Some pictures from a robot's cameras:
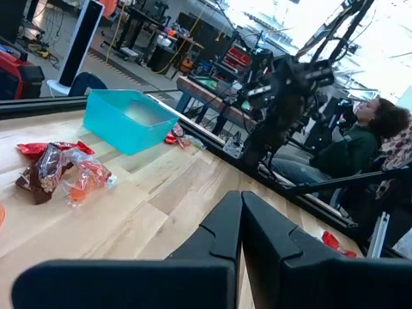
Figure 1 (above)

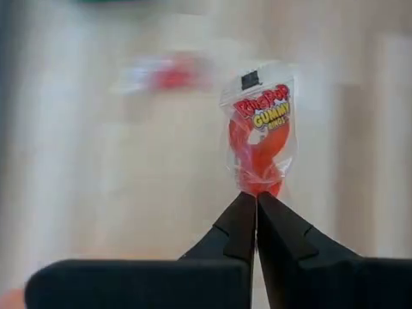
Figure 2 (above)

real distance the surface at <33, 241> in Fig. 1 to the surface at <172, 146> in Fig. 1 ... 40.6 cm
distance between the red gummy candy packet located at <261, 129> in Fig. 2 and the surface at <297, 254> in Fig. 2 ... 5.8 cm
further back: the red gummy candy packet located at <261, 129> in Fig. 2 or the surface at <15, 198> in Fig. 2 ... the surface at <15, 198> in Fig. 2
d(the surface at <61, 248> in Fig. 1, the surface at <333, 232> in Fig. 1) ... 65.6 cm
